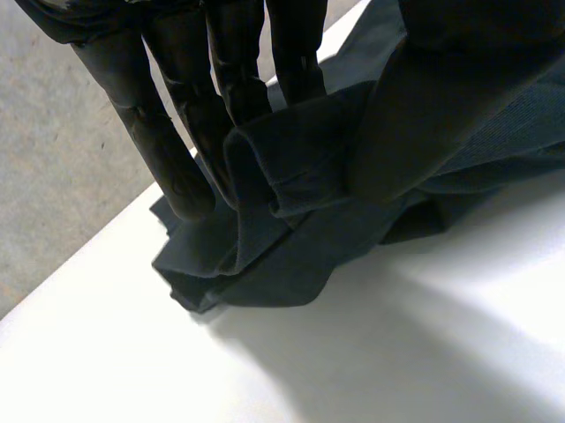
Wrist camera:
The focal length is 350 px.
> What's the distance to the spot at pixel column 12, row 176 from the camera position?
0.524 metres
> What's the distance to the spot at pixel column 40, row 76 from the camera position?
0.510 metres
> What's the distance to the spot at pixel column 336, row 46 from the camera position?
0.568 metres
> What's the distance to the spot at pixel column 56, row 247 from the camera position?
0.577 metres
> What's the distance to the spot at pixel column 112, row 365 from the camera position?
0.260 metres
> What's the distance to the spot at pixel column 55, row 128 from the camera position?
0.535 metres
